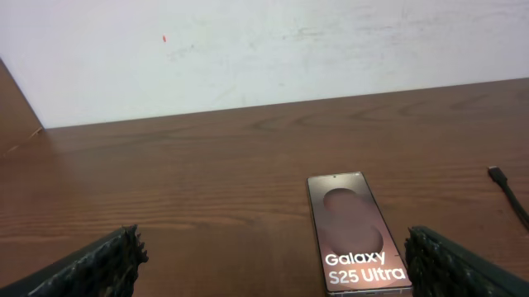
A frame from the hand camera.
The fingertips will meet the phone located at (x=362, y=264) after a gripper-frame move of 3.6 inches to the right, 5.4 inches down and 4.3 inches forward.
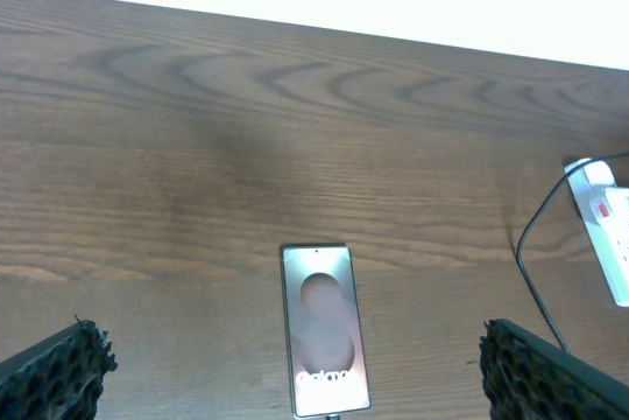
The fingertips will meet the phone located at (x=330, y=389) after a gripper-frame move of 1.7 inches to the right, 9.4 inches down and 7.0 inches forward.
